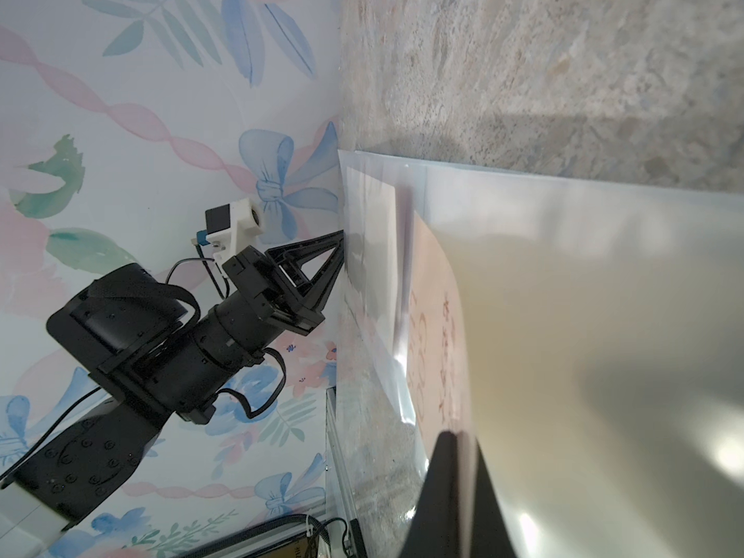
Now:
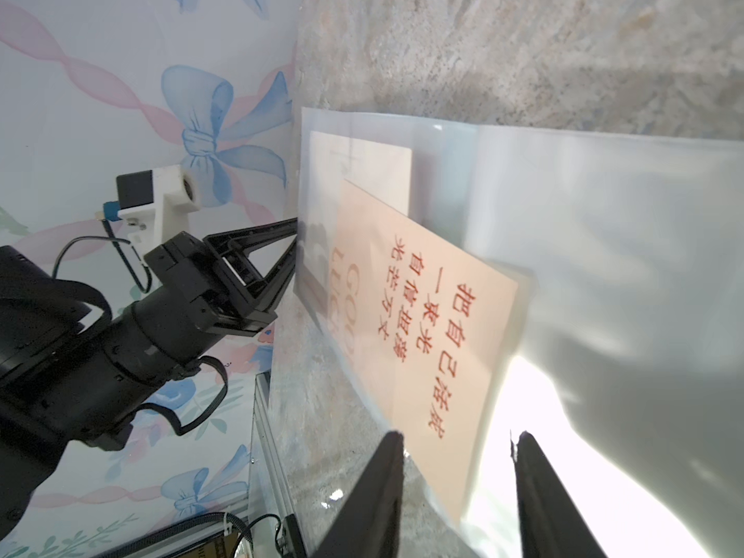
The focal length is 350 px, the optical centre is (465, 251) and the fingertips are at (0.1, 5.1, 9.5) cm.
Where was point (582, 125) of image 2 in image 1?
[527, 160]
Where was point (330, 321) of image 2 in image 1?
[369, 336]
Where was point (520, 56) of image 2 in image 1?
[482, 102]
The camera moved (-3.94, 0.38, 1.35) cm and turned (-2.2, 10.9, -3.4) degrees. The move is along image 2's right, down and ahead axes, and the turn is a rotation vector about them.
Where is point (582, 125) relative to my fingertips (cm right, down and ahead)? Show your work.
In image 1: (527, 160)
Lens distortion: small
With the camera's turn undone = (527, 160) rotated by (2.2, -10.9, 3.4) degrees = (466, 149)
Disparity in x = 466 − 582 = -116 px
Pixels from centre = 466 − 465 = 1 px
Depth = (focal length × move right − pixels from centre × move ahead) ÷ disparity = (350 × (-3.94) − 1 × 1.35) ÷ (-116) = (-1379 − 1.35) ÷ (-116) = -1380.35 ÷ (-116) = 11.9 cm
Right of the camera ≈ 4.0 cm
Down from the camera ≈ -4.0 cm
Offset = (right, down, depth) − fingertips = (4.0, -4.0, 11.9) − (0.1, 5.1, 9.5) = (3.9, -9.1, 2.4) cm
Between the fingers? no
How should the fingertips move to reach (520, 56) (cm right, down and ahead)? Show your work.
In image 1: (482, 102)
Lens distortion: small
With the camera's turn undone = (482, 102) rotated by (2.2, -10.9, 3.4) degrees = (424, 84)
Disparity in x = 424 − 520 = -96 px
Pixels from centre = 424 − 465 = -41 px
Depth = (focal length × move right − pixels from centre × move ahead) ÷ disparity = (350 × (-3.94) − (-41) × 1.35) ÷ (-96) = (-1379 − (-55.35)) ÷ (-96) = -1323.65 ÷ (-96) = 13.8 cm
Right of the camera ≈ 2.2 cm
Down from the camera ≈ -7.2 cm
Offset = (right, down, depth) − fingertips = (2.2, -7.2, 13.8) − (0.1, 5.1, 9.5) = (2.1, -12.3, 4.3) cm
Between the fingers? no
